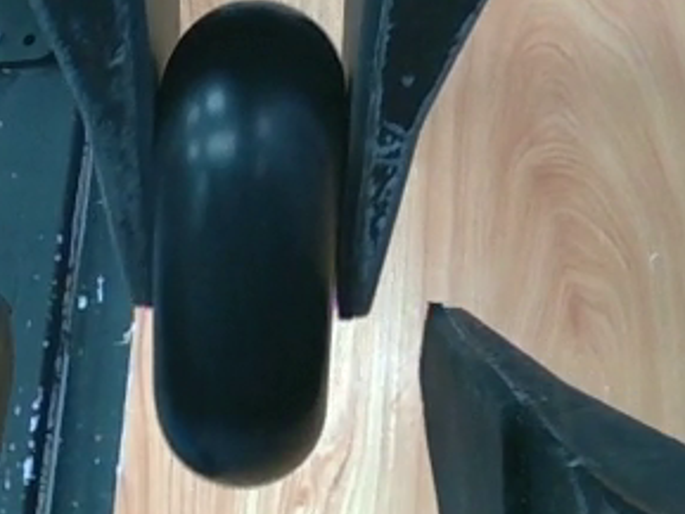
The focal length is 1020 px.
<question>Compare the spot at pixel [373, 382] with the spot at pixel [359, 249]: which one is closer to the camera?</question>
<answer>The spot at pixel [359, 249].</answer>
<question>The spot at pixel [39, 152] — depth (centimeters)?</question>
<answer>44.3 cm.</answer>
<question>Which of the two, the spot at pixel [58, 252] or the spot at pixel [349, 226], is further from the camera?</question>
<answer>The spot at pixel [58, 252].</answer>
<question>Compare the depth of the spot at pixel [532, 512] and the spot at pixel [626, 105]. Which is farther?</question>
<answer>The spot at pixel [626, 105].</answer>
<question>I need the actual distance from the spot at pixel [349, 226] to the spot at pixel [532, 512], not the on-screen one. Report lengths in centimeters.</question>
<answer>5.4 cm.</answer>
